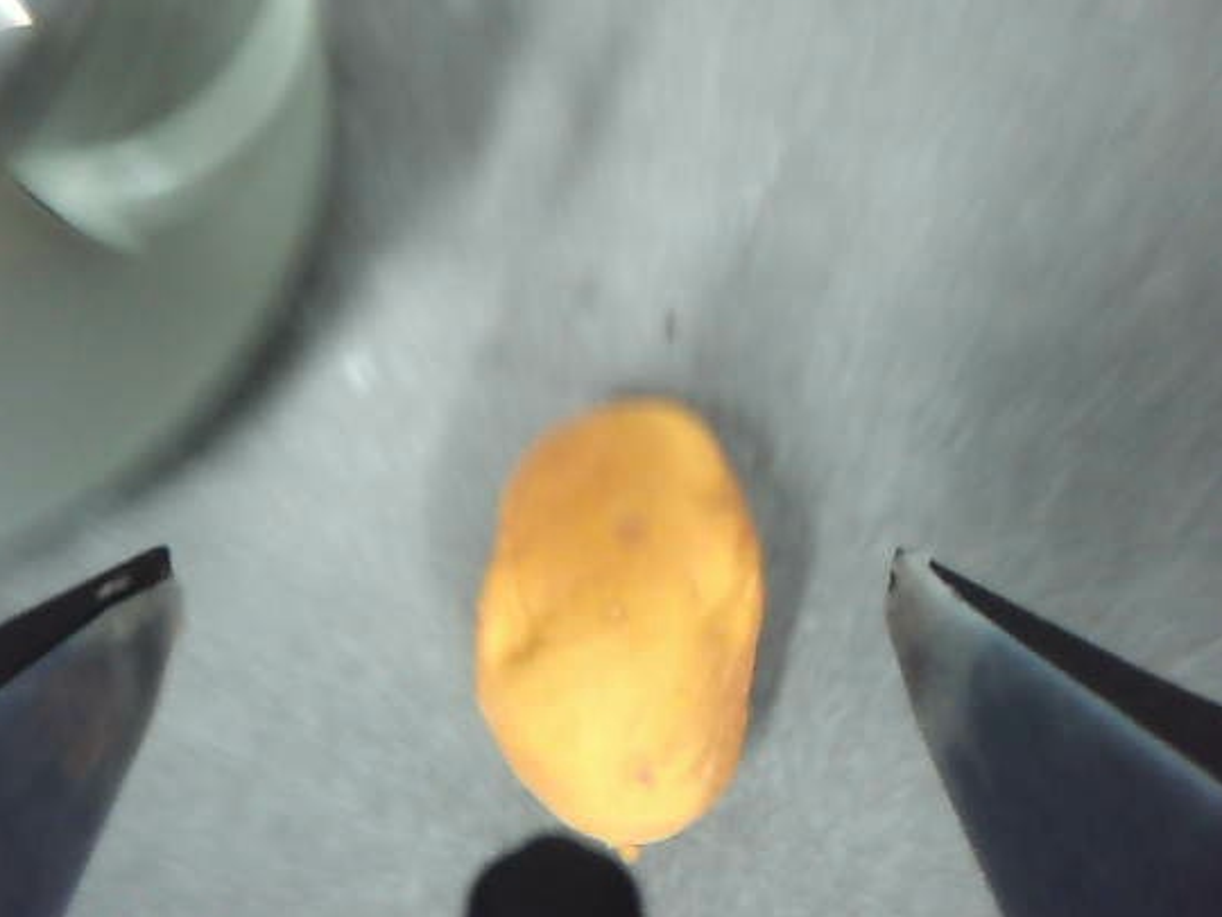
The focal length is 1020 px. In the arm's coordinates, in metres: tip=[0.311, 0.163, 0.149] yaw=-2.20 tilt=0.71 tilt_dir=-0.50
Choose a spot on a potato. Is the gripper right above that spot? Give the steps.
Potato: at (623, 619)
Going straight down, the gripper lands at: (575, 626)
Error right in the picture ≈ 0.010 m
Error up in the picture ≈ 0.002 m
Picture right, in the arm's axes = (cos(yaw), sin(yaw)) = (cos(-2.20), sin(-2.20)) = (-0.589, -0.808)
Picture up, in the arm's axes = (-sin(yaw), cos(yaw)) = (0.808, -0.589)
Move = error right * picture right + error up * picture up = 0.010 * (-0.589, -0.808) + 0.002 * (0.808, -0.589) = (-0.004, -0.009) m
New position = tip + move = (0.311, 0.163) + (-0.004, -0.009) = (0.307, 0.154) m
Distance to move = sqrt((-0.004)^2 + (-0.009)^2) = 0.010 m
Lined up (within 0.02 m)? 0.010 < 0.02, so yes
